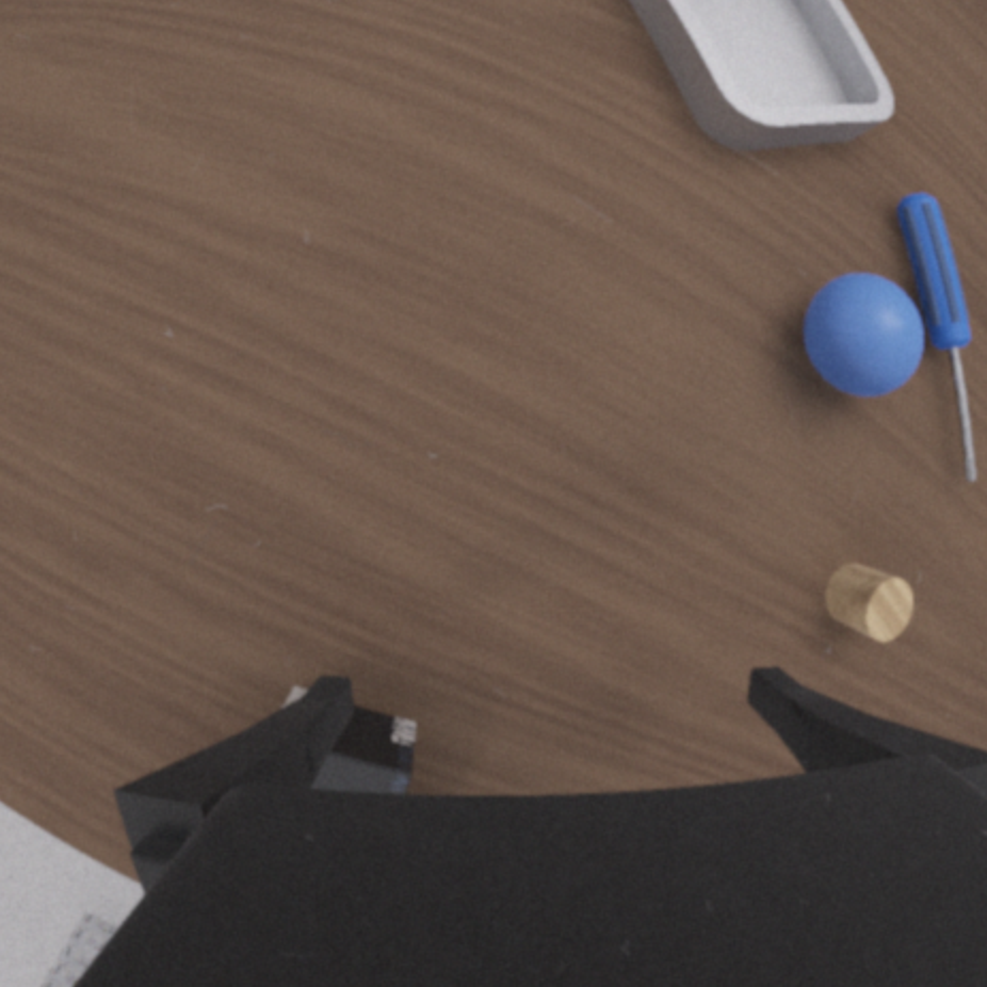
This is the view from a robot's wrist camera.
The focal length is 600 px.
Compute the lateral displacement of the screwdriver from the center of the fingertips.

Just about 15.7 cm to the right.

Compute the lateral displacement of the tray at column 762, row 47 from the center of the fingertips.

Just about 8.8 cm to the right.

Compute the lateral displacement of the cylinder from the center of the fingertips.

Just about 11.4 cm to the right.

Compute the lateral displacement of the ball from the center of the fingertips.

Just about 9.7 cm to the right.

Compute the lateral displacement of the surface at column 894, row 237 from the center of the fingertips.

Just about 14.5 cm to the right.

